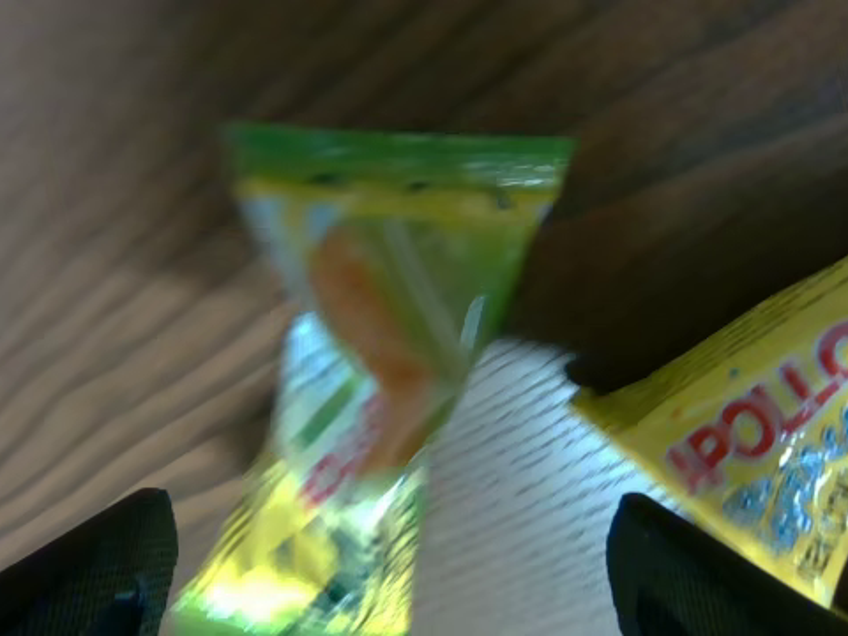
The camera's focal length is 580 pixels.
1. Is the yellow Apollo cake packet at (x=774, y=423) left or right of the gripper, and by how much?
2.5 inches right.
